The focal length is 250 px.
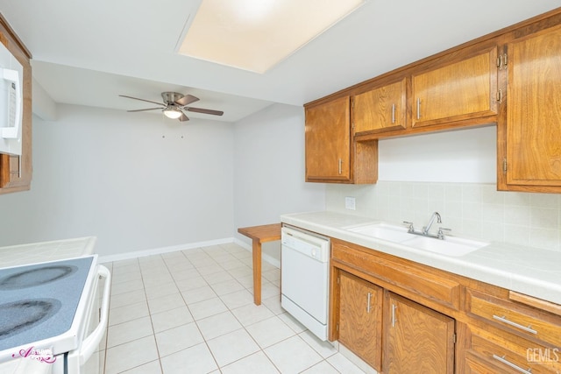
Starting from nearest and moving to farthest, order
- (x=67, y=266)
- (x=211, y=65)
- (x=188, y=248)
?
1. (x=67, y=266)
2. (x=211, y=65)
3. (x=188, y=248)

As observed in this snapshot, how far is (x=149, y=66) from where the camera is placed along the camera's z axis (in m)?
1.83

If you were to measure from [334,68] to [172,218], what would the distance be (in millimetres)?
3684

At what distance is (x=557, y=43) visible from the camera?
1155mm

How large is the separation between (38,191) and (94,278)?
3215 mm

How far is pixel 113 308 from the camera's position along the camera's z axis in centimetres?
260

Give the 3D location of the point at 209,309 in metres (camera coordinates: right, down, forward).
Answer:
(-0.72, 1.25, 2.58)

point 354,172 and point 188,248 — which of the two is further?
point 188,248

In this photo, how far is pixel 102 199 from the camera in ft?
12.6

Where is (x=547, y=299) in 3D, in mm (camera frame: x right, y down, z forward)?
(1012, 429, 961)

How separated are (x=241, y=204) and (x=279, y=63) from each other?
3231 mm

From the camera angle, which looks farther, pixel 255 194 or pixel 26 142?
pixel 255 194

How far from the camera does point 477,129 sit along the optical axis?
1.68 meters

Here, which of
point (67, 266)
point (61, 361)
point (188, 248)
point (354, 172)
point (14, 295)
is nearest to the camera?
point (61, 361)

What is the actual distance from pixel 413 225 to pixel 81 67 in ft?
9.02

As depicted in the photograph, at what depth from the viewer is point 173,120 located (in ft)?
14.1

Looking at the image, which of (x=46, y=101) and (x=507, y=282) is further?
(x=46, y=101)

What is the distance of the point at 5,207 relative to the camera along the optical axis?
3227 millimetres

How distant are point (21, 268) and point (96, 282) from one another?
1.25ft

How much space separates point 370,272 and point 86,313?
1.49 metres

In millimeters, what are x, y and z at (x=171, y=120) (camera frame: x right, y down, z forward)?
(-1839, -1122, 4273)

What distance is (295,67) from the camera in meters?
1.86

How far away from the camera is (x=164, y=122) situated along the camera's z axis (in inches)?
166
